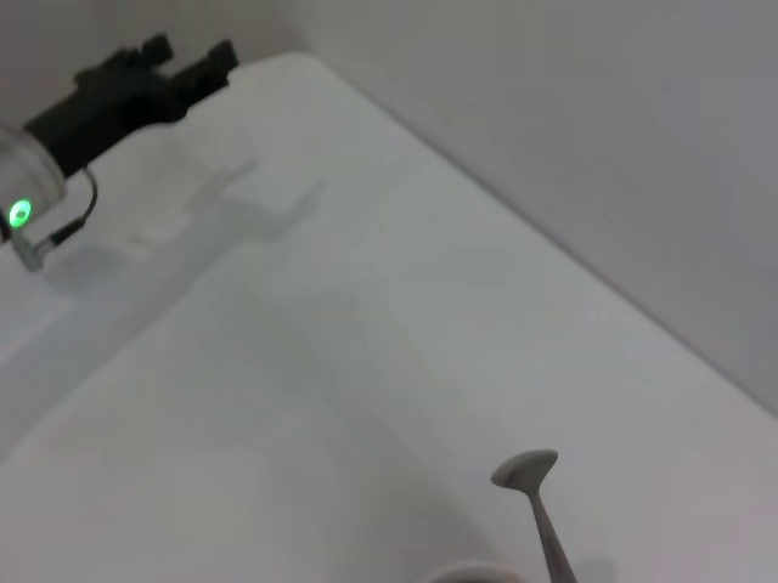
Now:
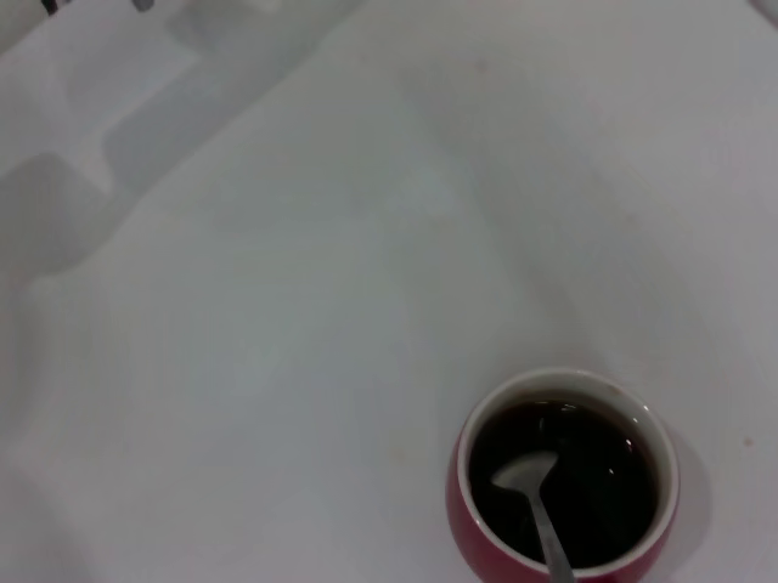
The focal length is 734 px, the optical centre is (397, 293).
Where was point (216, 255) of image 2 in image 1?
[111, 497]
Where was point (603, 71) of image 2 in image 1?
[450, 304]
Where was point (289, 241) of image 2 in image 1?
[186, 475]
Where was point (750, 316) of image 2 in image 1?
[601, 503]
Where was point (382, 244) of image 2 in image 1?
[277, 469]
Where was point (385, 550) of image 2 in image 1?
out of view
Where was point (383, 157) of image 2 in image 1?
[271, 387]
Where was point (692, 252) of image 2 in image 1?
[546, 451]
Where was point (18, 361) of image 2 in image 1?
out of view
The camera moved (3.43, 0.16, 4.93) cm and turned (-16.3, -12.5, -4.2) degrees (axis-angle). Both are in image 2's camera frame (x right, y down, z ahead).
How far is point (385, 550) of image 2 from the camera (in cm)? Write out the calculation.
Match in image 1: out of view, so can't triangulate
Estimated depth ≈ 34.4 cm
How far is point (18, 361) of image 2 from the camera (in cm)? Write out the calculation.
Match in image 1: out of view, so can't triangulate
Estimated depth ≈ 41.0 cm
